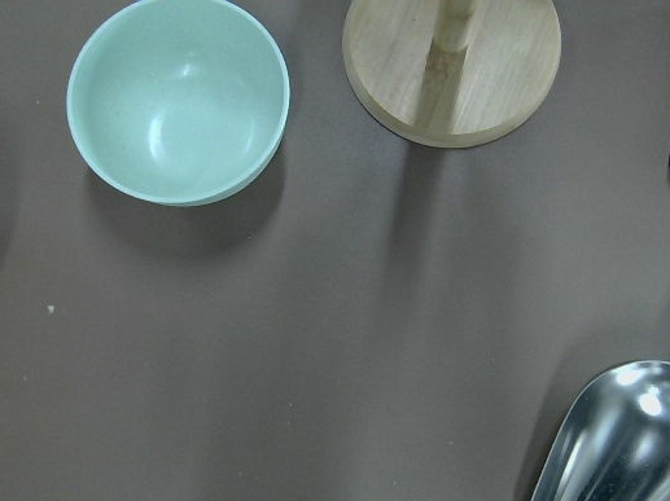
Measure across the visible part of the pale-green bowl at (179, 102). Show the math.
Physical size ~ 13.4 cm
Edges: (66, 103), (289, 103)
Size in the image = 289 - 66 = 223 px
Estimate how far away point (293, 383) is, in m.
0.391
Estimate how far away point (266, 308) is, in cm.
39.8
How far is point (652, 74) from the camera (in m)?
0.415
